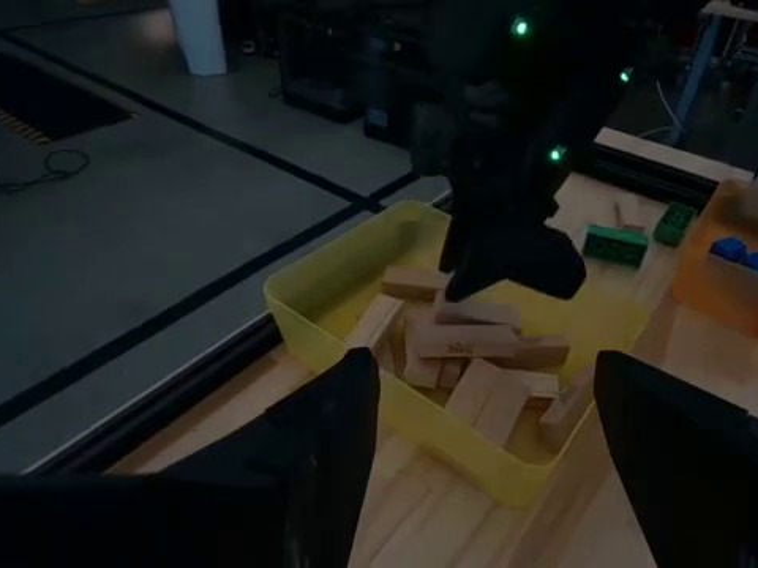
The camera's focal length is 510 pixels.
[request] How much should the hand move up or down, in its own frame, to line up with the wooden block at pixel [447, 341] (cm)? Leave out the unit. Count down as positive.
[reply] 12.0
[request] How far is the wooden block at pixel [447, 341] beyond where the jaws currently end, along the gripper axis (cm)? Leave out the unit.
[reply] 26.4
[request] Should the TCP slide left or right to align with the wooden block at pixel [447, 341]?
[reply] left
